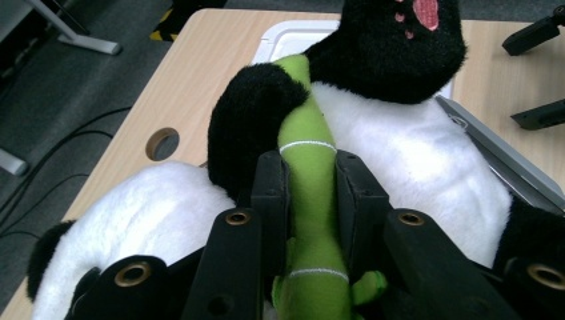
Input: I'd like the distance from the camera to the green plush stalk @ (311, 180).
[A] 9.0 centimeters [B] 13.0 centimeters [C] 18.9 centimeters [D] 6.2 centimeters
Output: A
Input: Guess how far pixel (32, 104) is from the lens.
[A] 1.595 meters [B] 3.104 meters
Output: A
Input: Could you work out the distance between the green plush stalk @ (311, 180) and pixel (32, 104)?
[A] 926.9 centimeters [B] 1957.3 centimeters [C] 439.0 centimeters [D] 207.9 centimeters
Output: D
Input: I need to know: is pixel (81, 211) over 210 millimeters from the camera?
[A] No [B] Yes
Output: B
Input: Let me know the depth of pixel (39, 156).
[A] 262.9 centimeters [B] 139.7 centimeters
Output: B
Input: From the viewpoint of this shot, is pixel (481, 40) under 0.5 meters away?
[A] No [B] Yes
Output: B
